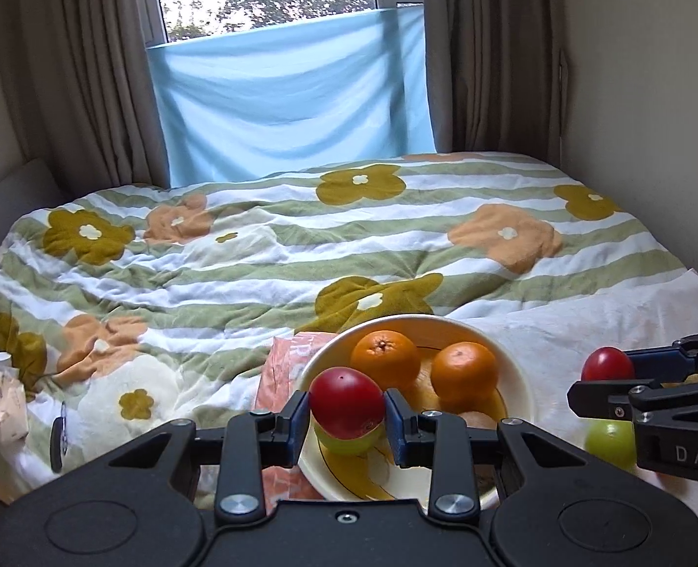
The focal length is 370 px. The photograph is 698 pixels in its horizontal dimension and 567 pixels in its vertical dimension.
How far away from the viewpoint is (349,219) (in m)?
0.940

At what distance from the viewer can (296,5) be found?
3.695 feet

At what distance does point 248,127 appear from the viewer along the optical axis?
1376 mm

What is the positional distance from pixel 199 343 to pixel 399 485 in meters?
0.548

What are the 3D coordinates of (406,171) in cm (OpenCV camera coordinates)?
(18.0, -35.3, 110.3)

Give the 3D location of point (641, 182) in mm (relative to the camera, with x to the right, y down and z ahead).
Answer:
(964, -363, 887)

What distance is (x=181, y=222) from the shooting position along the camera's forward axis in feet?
3.460

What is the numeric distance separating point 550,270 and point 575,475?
2.579 ft

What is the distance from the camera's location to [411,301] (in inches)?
26.31

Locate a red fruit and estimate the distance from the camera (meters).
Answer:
[348, 402], 0.132 meters

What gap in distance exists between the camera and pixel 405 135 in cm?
150.2

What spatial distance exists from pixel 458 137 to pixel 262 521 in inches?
62.28

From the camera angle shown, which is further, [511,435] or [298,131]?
[298,131]

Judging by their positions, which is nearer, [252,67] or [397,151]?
[252,67]

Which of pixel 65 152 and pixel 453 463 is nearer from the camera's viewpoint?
pixel 453 463

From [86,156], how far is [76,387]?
1.026m

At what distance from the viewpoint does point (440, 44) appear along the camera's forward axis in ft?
3.695

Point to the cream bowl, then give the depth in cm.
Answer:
(517,368), 28.2 cm

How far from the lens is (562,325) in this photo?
13.96 inches
